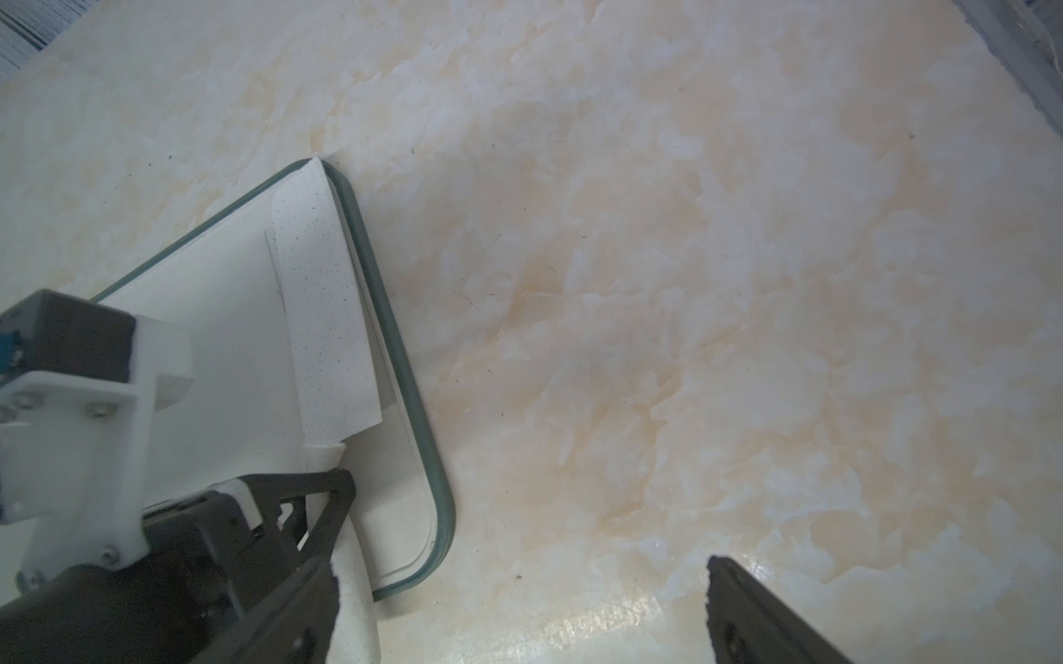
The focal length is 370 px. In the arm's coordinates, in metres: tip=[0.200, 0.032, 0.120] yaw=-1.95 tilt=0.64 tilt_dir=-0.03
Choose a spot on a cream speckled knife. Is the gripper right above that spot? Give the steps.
Cream speckled knife: at (324, 299)
Where the gripper would land: (578, 472)
Error right in the image ≈ -0.167 m
Error up in the image ≈ 0.096 m
Image right, in the arm's axes = (cos(yaw), sin(yaw)) = (cos(-1.95), sin(-1.95)) = (-0.370, -0.929)
Image up, in the arm's axes = (-sin(yaw), cos(yaw)) = (0.929, -0.370)
Move = error right × image right + error up × image up = -0.167 × (-0.370, -0.929) + 0.096 × (0.929, -0.370) = (0.151, 0.120) m
Goal = tip + move = (0.200, 0.032) + (0.151, 0.120) = (0.351, 0.152) m
Length of the move = √(0.151² + 0.120²) = 0.193 m
Lined up (within 0.02 m)? 0.193 ≥ 0.02, so no
